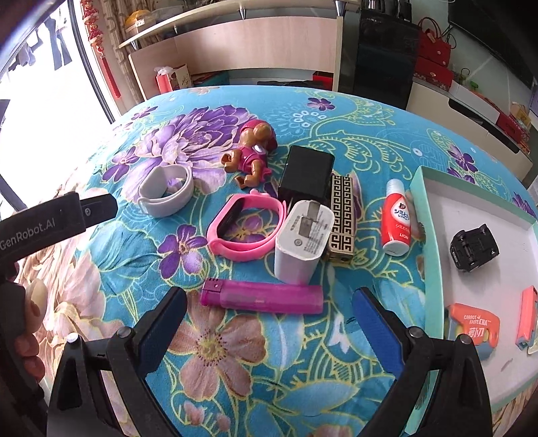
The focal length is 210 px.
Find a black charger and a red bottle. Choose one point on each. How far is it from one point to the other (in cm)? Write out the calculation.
Black charger: pixel (305, 179), depth ≈ 15.9 cm
Red bottle: pixel (395, 219), depth ≈ 13.9 cm
Gap in the image plane ≈ 7.7 cm
Depth gap = 15.9 - 13.9 = 2.0 cm
Distance = √(gap in the image plane² + depth gap²) = √(7.7² + 2.0²) = 8.0 cm
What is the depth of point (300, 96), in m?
0.281
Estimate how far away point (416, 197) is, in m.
0.158
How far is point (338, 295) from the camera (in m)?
0.132
